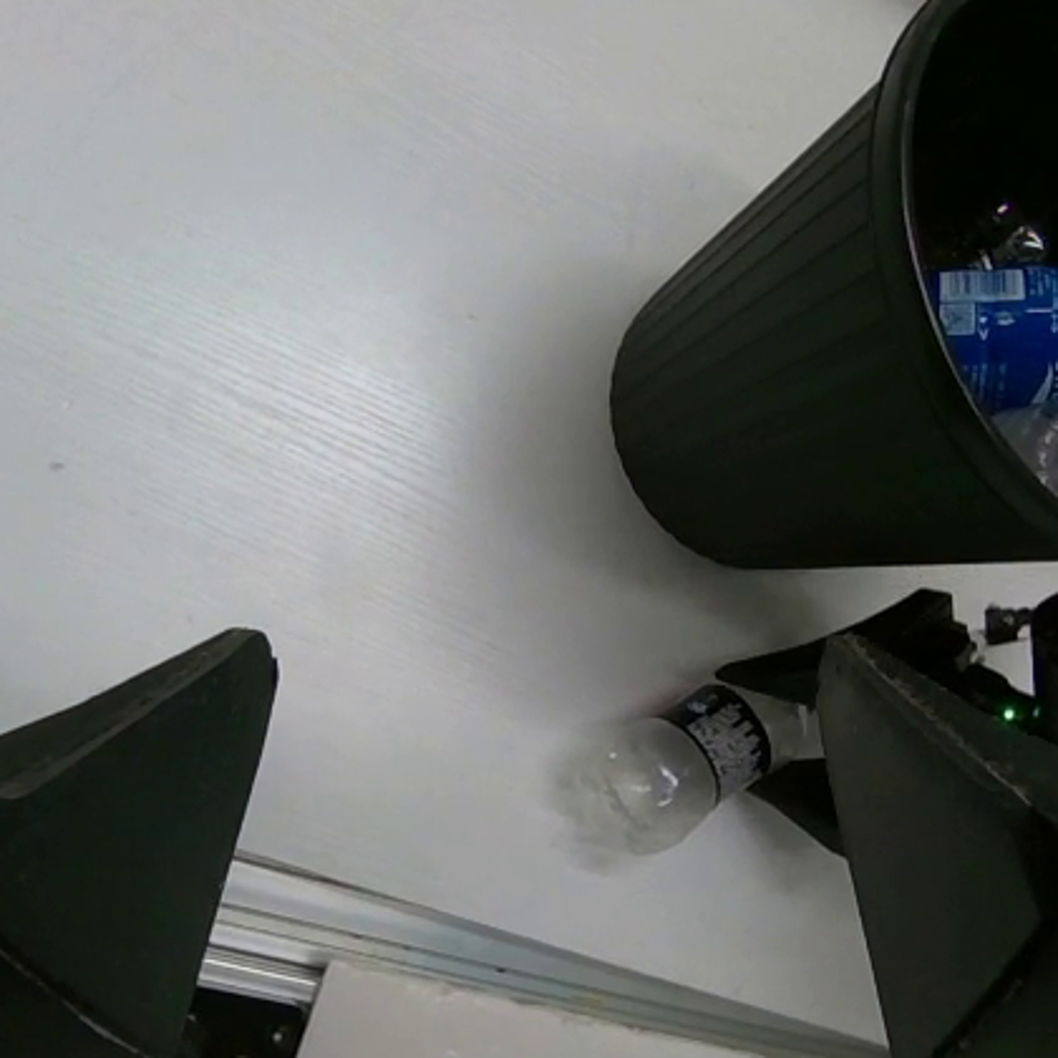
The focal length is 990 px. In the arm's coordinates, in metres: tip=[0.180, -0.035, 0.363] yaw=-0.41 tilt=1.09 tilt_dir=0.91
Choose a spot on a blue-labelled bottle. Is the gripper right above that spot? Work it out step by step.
Blue-labelled bottle: at (1039, 333)
Going straight down, the gripper lands at: (248, 678)
Offset right in the image: about 0.273 m
Offset up in the image: about 0.139 m
Image right, in the arm's axes = (cos(yaw), sin(yaw)) = (cos(-0.41), sin(-0.41)) = (0.917, -0.399)
Image up, in the arm's axes = (-sin(yaw), cos(yaw)) = (0.399, 0.917)
Move = offset right * image right + offset up * image up = 0.273 * (0.917, -0.399) + 0.139 * (0.399, 0.917) = (0.306, 0.019) m
Target = tip + move = (0.180, -0.035) + (0.306, 0.019) = (0.486, -0.016) m
Length of the move = sqrt(0.306^2 + 0.019^2) = 0.307 m
Lined up (within 0.02 m)? 0.307 >= 0.02, so no
